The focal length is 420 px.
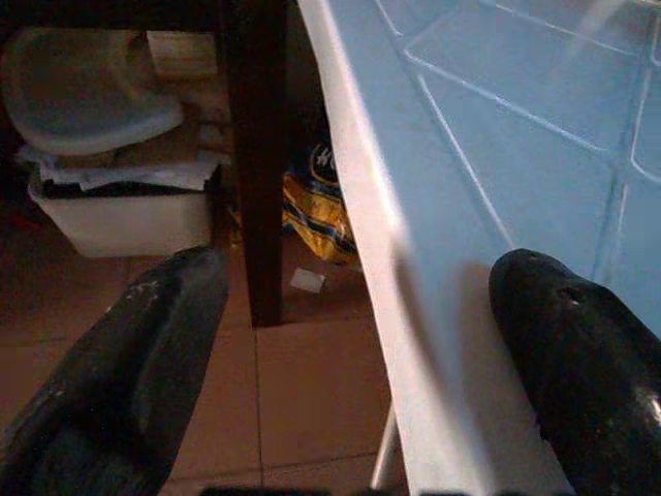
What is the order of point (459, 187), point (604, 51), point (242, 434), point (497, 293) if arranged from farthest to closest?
point (242, 434) → point (604, 51) → point (459, 187) → point (497, 293)

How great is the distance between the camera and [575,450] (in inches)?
2.72

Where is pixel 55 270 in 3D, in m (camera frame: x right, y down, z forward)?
(-0.593, 0.042, 0.902)

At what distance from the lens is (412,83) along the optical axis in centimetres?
19.2

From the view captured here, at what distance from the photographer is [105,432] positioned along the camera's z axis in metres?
0.06

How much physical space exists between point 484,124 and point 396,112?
0.120ft

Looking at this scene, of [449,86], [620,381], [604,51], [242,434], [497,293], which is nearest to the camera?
[620,381]

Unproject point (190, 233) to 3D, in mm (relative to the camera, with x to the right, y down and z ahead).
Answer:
(-304, -37, 904)

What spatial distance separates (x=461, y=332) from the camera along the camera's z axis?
0.10 m

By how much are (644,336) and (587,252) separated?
0.07 meters

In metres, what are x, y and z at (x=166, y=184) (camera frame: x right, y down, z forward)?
(-0.318, -0.126, 0.811)

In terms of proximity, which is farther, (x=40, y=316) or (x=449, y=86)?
(x=40, y=316)

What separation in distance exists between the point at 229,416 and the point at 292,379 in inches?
5.16

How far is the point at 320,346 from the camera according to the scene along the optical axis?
0.86m

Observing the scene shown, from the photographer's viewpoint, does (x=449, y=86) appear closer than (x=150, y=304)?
No

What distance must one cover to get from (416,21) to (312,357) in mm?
705

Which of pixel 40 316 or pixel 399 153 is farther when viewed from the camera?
pixel 40 316

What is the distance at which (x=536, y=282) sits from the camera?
8.5cm

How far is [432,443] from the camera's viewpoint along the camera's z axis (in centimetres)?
9.4

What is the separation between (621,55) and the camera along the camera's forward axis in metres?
0.24

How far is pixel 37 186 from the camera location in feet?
2.53

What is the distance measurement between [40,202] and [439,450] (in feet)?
2.92

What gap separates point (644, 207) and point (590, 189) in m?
0.02
